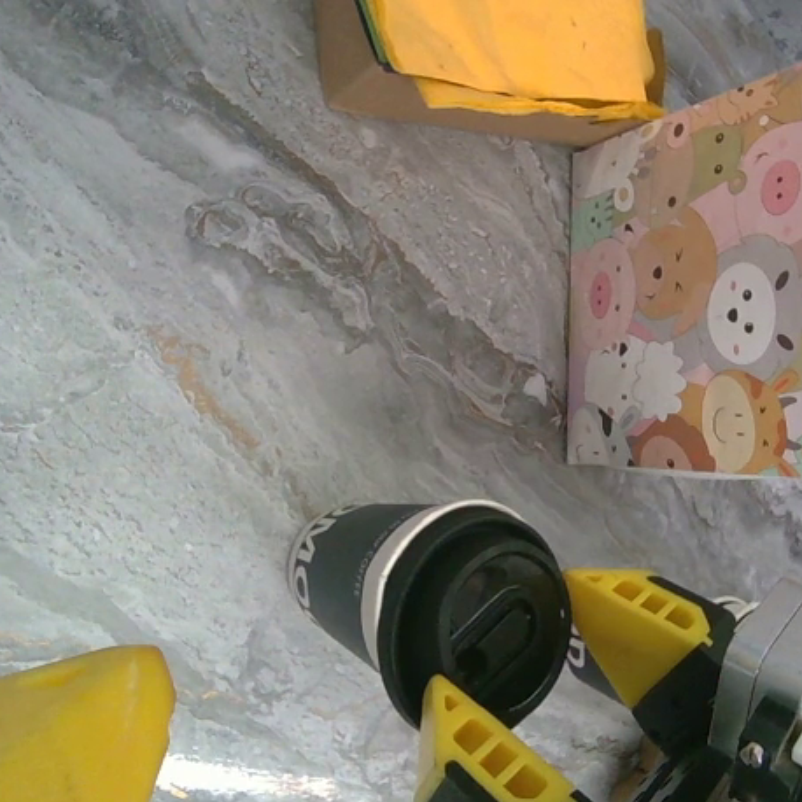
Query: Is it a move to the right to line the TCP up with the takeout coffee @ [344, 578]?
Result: no
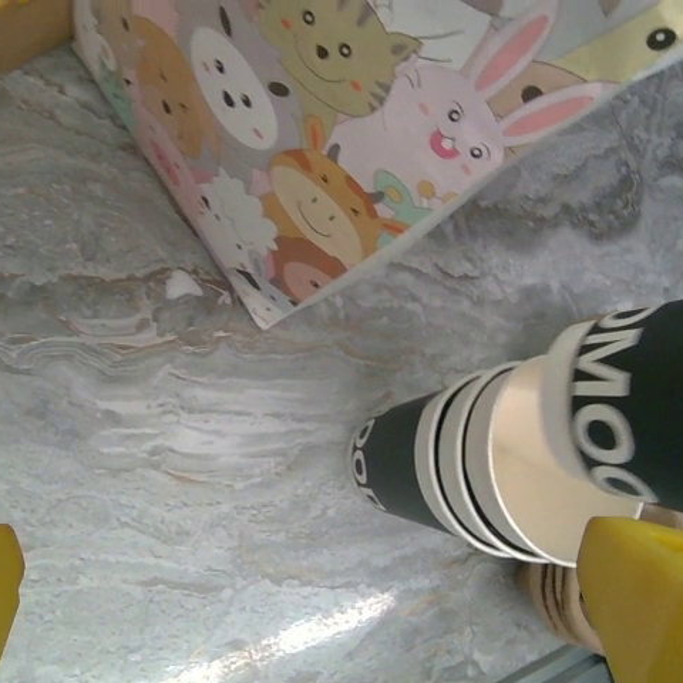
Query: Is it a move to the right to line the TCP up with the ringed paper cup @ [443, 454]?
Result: yes
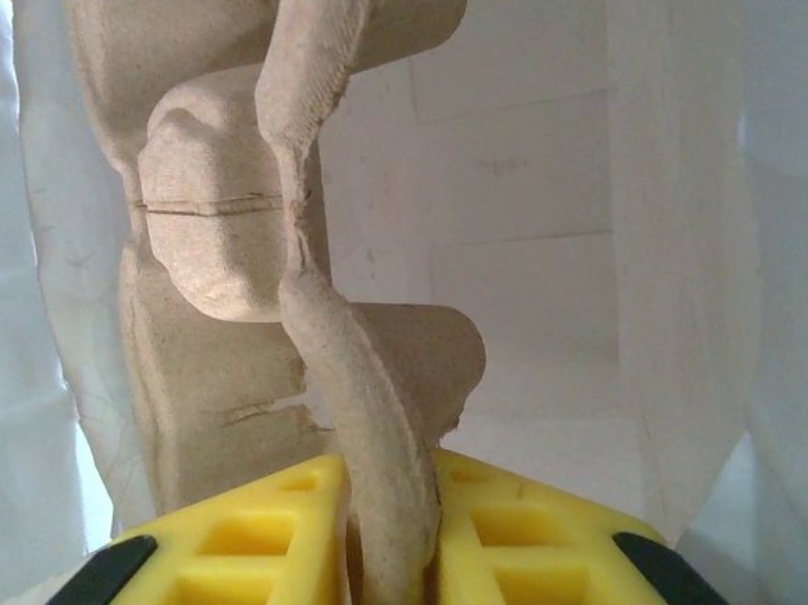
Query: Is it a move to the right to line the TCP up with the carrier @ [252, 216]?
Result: no
